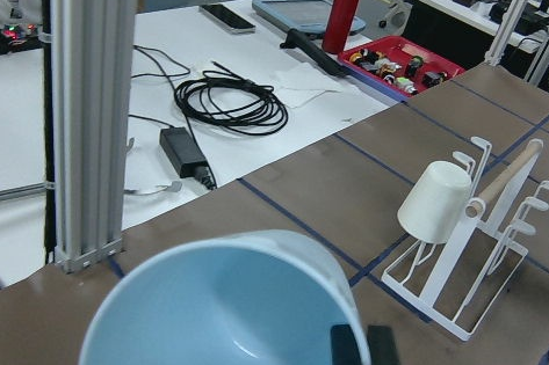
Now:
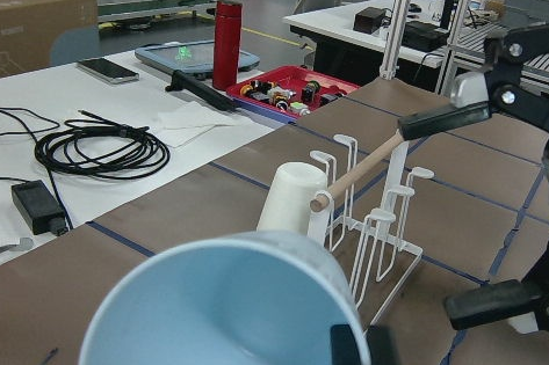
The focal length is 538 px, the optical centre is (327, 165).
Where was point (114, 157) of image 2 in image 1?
[242, 112]
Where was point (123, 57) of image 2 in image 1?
[241, 6]
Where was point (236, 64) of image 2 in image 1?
[348, 30]
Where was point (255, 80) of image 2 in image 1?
[365, 48]
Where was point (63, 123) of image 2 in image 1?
[194, 70]
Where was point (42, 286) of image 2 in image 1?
[210, 234]
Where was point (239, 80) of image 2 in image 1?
[348, 45]
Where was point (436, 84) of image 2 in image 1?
[528, 70]
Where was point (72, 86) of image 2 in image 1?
[197, 31]
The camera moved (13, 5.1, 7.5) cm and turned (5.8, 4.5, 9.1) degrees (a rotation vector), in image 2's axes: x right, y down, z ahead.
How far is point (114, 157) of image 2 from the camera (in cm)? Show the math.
Same point in image 1: (242, 112)
Lens distortion: small
Corrected for the turn = (242, 112) rotated by (-5.8, -4.5, -9.1) degrees = (195, 184)
Shift in x = 195 - 114 = 81 px
Pixels from centre = 195 - 327 = -132 px
Depth = (focal length * move right - pixels from centre * move ahead) / shift = (538 * 13 - (-132) * 7.5) / 81 = (6994 - (-990)) / 81 = 7984 / 81 = 98.6 cm
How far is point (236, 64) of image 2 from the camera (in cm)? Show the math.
Same point in image 1: (348, 30)
Lens distortion: small
Corrected for the turn = (348, 30) rotated by (-5.8, -4.5, -9.1) degrees = (289, 88)
Shift in x = 289 - 236 = 53 px
Pixels from centre = 289 - 327 = -38 px
Depth = (focal length * move right - pixels from centre * move ahead) / shift = (538 * 13 - (-38) * 7.5) / 53 = (6994 - (-285)) / 53 = 7279 / 53 = 137.3 cm
